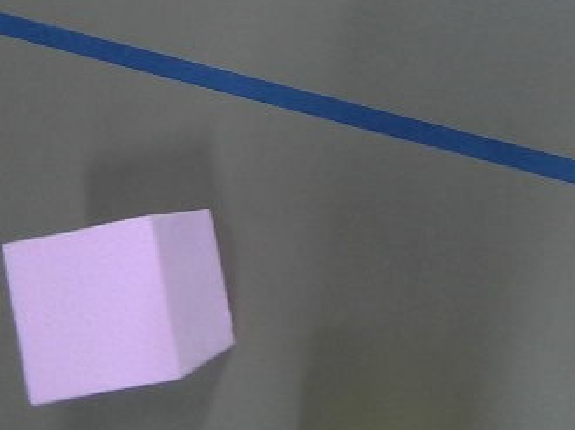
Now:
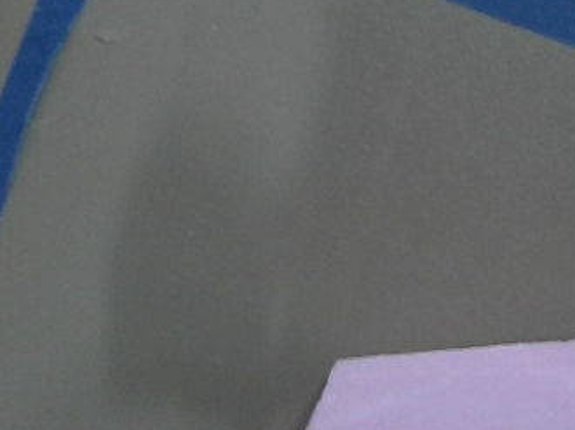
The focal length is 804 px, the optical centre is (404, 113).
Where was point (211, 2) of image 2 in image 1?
[19, 77]
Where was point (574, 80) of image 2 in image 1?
[179, 93]
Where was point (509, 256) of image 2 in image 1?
[157, 176]
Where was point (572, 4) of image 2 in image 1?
[174, 59]
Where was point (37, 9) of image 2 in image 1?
out of view
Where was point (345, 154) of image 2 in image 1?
[82, 138]
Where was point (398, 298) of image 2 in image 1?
[110, 201]
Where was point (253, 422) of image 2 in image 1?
hidden
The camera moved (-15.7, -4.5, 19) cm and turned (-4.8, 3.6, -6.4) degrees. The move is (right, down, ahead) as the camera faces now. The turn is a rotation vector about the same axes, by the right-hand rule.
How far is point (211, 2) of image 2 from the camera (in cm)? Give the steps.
In image 1: (19, 77)
Lens distortion: small
Without the rotation = (19, 77) rotated by (4.8, -3.6, 6.4) degrees = (-39, -41)
Shift in x = -39 - 211 = -250 px
Pixels from centre = -39 - 404 = -443 px
Depth = (focal length * move right - pixels from centre * move ahead) / shift = (804 * (-15.7) - (-443) * 19) / (-250) = (-12622.8 - (-8417)) / (-250) = -4205.8 / (-250) = 16.8 cm
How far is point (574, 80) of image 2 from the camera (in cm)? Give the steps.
In image 1: (179, 93)
Lens distortion: small
Without the rotation = (179, 93) rotated by (4.8, -3.6, 6.4) degrees = (129, -4)
Shift in x = 129 - 574 = -445 px
Pixels from centre = 129 - 404 = -275 px
Depth = (focal length * move right - pixels from centre * move ahead) / shift = (804 * (-15.7) - (-275) * 19) / (-445) = (-12622.8 - (-5225)) / (-445) = -7397.8 / (-445) = 16.6 cm
